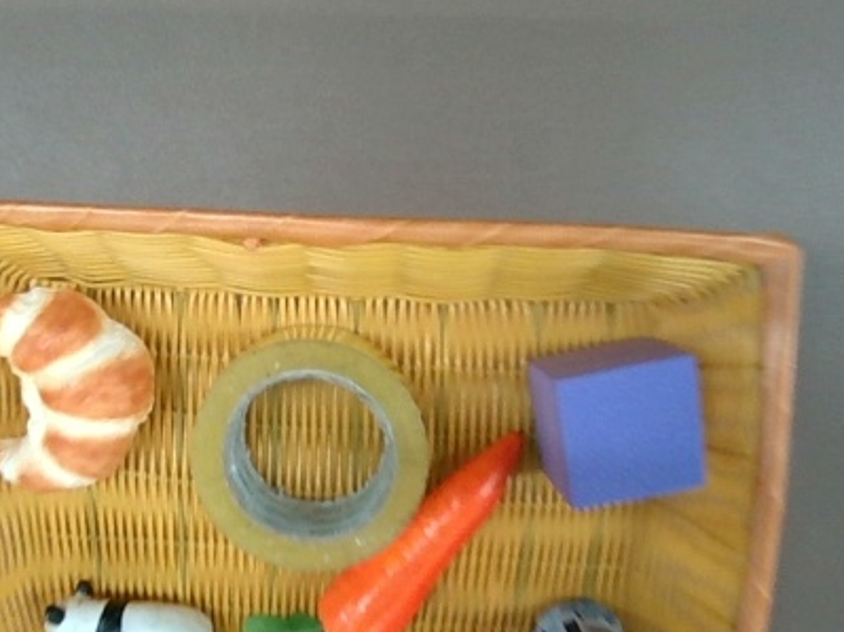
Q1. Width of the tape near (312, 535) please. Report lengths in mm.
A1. 109 millimetres

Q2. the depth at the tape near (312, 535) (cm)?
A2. 39.1 centimetres

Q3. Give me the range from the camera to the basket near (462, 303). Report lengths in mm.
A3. 409 millimetres

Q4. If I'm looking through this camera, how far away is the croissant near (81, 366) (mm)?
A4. 374 millimetres

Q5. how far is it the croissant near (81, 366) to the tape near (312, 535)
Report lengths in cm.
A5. 13.2 centimetres

